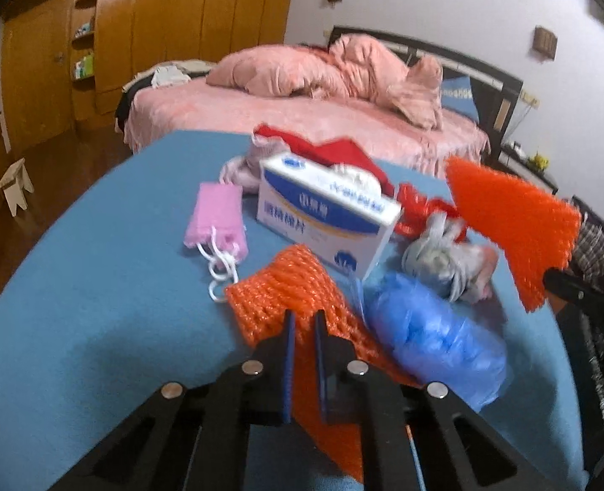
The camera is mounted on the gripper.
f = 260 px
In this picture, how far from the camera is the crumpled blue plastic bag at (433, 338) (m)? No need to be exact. 0.11 m
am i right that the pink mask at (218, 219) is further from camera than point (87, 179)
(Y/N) N
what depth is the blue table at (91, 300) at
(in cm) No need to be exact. 14 cm
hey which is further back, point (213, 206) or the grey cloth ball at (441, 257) point (213, 206)
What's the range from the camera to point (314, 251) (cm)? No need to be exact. 20 cm
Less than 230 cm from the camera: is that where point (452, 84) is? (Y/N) Y
